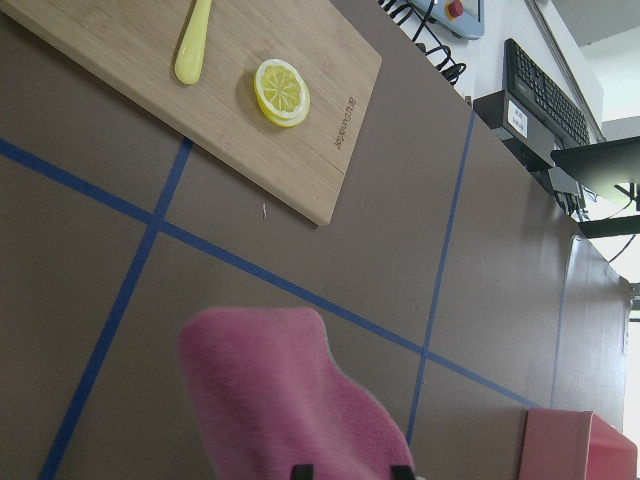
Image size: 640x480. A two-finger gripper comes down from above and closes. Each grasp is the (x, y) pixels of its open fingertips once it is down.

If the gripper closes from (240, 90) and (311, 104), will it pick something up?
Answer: Yes

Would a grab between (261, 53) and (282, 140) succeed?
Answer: Yes

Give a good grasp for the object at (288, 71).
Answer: [[253, 54], [295, 136]]

